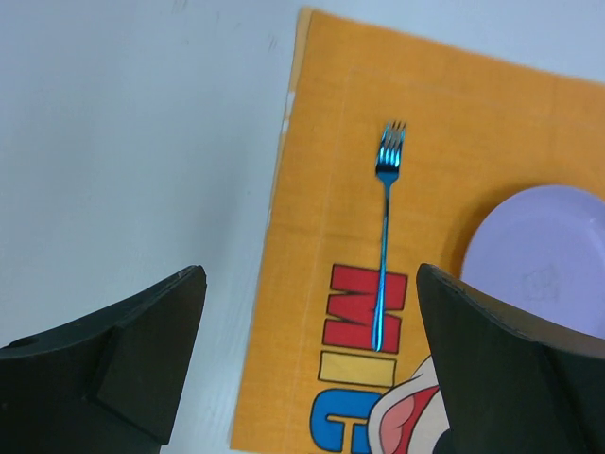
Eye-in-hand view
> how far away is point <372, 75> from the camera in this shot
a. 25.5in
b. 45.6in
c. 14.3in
c. 14.3in
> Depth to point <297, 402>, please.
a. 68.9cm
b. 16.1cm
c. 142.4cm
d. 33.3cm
d. 33.3cm
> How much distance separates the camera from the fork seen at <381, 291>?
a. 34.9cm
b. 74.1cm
a. 34.9cm
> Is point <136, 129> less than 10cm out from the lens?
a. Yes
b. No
b. No
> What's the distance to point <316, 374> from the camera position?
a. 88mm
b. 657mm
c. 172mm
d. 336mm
d. 336mm
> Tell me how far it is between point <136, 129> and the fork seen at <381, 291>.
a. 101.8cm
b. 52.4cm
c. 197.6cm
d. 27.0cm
d. 27.0cm
